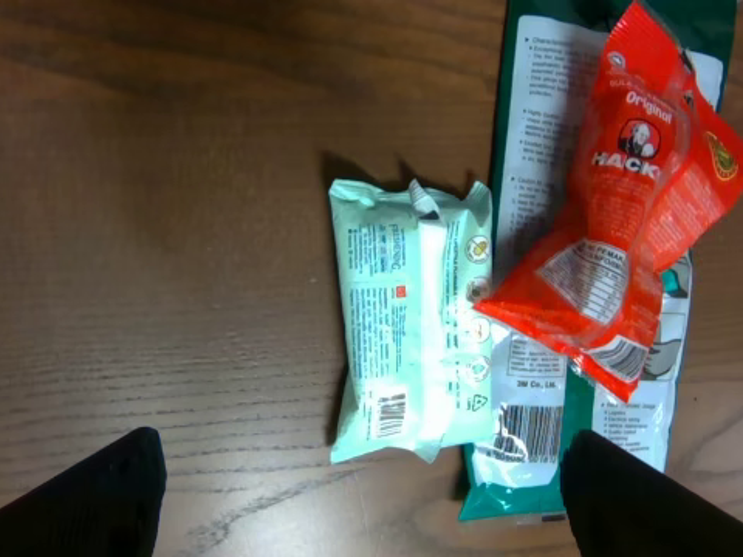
In the image, the sideways direction away from the long dark green pouch for the gripper is left.
The vertical direction in the image that takes the gripper away from the red snack bag at (663, 163) is down.
Horizontal move in the image needed to bring the long dark green pouch to the red snack bag at (663, 163): right.
In image terms, the vertical direction the red snack bag at (663, 163) must move to reach the long dark green pouch is down.
